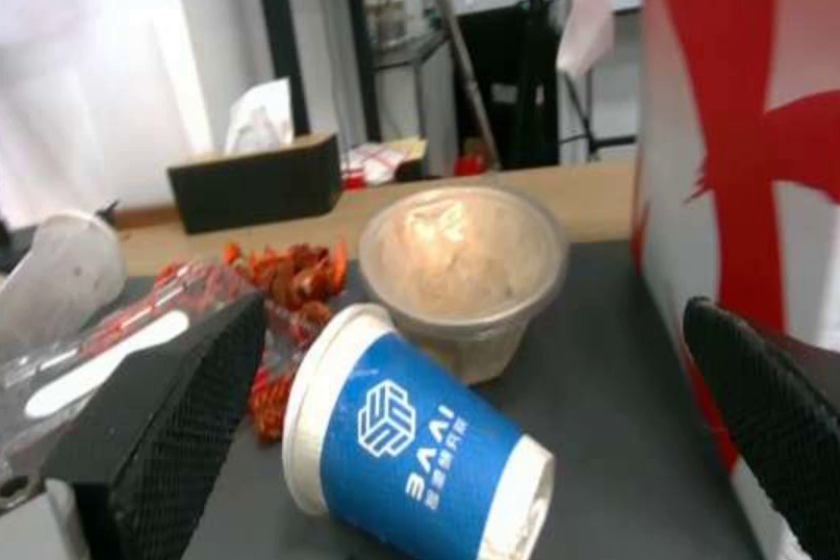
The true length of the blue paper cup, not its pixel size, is 135mm.
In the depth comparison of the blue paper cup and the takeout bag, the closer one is the takeout bag.
